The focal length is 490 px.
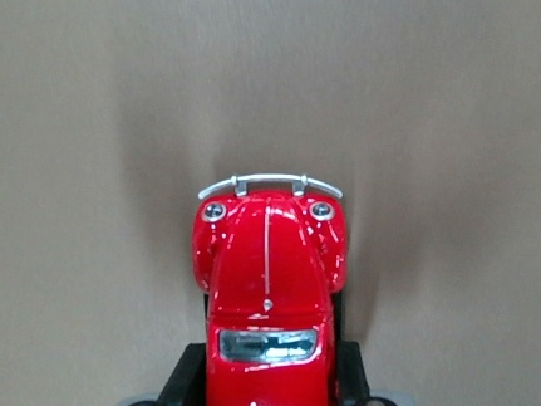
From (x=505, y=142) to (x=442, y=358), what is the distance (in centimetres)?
7.3

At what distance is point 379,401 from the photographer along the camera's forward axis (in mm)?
121

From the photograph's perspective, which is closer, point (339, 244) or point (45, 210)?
point (339, 244)

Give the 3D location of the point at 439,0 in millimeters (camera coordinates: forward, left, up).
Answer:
(136, -49, 59)

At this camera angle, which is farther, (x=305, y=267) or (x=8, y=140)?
(x=8, y=140)

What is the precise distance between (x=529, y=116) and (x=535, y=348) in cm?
7.6

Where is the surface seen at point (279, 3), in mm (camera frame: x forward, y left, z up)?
(140, -3, 58)

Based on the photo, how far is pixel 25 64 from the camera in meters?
0.15

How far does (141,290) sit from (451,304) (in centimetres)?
10.1

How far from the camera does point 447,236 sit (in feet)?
0.49

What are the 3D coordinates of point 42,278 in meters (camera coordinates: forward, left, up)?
(0.165, 0.074, -0.024)

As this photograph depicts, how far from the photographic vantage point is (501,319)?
0.15 m

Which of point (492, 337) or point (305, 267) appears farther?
point (492, 337)

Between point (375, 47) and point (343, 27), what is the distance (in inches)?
0.44

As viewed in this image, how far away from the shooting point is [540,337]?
15.4 cm

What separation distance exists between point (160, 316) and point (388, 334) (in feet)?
0.25

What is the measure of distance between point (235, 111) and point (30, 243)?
79mm

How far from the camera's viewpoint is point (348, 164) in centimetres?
14.8

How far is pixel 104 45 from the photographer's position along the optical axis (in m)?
0.15

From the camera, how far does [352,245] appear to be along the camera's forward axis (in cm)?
15.4

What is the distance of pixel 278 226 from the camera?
0.437ft
